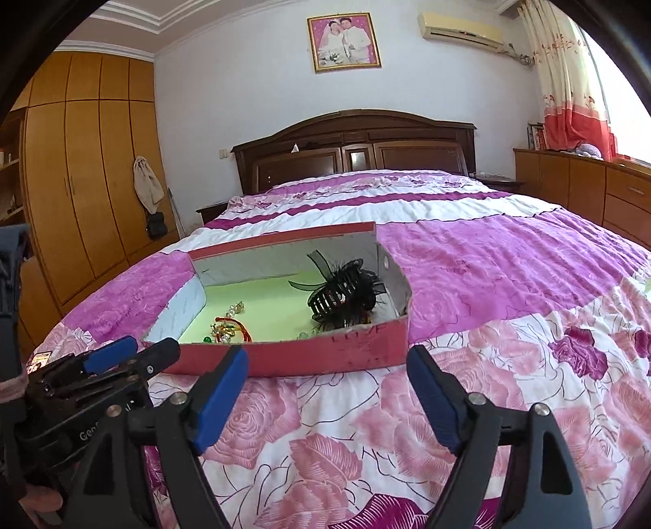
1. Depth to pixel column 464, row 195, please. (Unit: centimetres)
About 86.3 cm.
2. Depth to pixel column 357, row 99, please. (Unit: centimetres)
About 159.8 cm.
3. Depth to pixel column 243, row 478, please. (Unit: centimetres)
About 12.6 cm.
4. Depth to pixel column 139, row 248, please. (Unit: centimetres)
About 174.4 cm.
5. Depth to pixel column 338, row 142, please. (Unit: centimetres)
About 176.3 cm.
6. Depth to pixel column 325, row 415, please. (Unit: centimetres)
About 16.9 cm.
